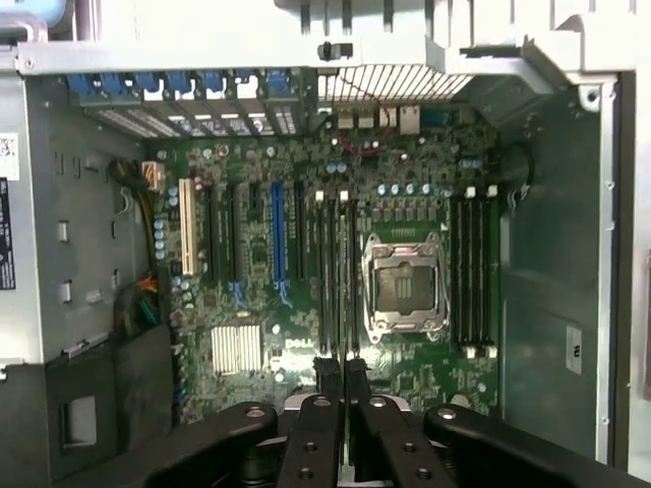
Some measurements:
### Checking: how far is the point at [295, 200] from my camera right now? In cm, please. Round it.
Approx. 37 cm.

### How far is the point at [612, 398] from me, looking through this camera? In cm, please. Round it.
Approx. 23 cm.

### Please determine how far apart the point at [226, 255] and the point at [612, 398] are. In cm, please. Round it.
Approx. 31 cm.

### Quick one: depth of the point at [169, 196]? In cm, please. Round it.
Approx. 37 cm.

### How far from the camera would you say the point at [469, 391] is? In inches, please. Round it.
Approx. 15 in.

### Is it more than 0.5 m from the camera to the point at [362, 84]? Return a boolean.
False

